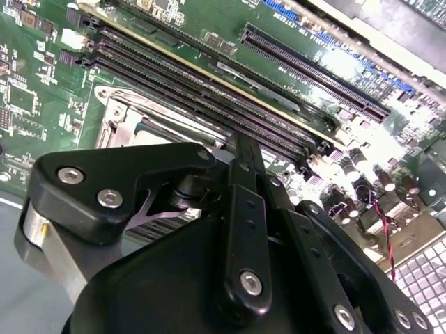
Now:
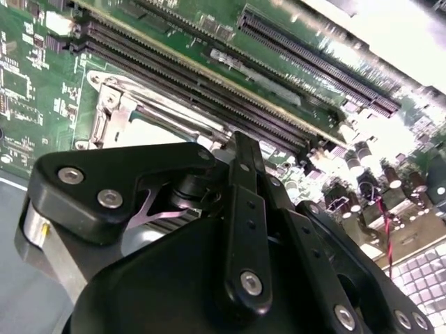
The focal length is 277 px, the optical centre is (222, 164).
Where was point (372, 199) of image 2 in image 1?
[369, 202]
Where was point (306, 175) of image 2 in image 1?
[306, 180]
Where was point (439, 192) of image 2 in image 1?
[430, 194]
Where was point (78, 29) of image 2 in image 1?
[91, 44]
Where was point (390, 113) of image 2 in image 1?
[381, 118]
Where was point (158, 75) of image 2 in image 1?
[164, 88]
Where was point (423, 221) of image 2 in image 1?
[418, 222]
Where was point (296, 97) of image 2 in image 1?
[295, 104]
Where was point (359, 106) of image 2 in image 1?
[352, 114]
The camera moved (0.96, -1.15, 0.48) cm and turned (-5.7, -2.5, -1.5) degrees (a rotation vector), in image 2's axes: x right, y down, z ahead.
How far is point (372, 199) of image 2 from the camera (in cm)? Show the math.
Same point in image 1: (369, 202)
Lens distortion: small
Corrected for the turn = (369, 202) rotated by (5.7, 2.5, 1.5) degrees = (383, 179)
Disparity in y = 179 - 199 = -20 px
Pixels from centre = 179 - 164 = 15 px
Depth = (focal length * move down - pixels from centre * move ahead) / disparity = (277 * (-1.15) - 15 * 0.48) / (-20) = (-318.55 - 7.2) / (-20) = -325.75 / (-20) = 16.3 cm
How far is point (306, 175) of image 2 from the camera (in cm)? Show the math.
Same point in image 1: (306, 180)
Lens distortion: small
Corrected for the turn = (306, 180) rotated by (5.7, 2.5, 1.5) degrees = (319, 155)
Disparity in y = 155 - 175 = -20 px
Pixels from centre = 155 - 164 = -9 px
Depth = (focal length * move down - pixels from centre * move ahead) / disparity = (277 * (-1.15) - (-9) * 0.48) / (-20) = (-318.55 - (-4.32)) / (-20) = -314.23 / (-20) = 15.7 cm
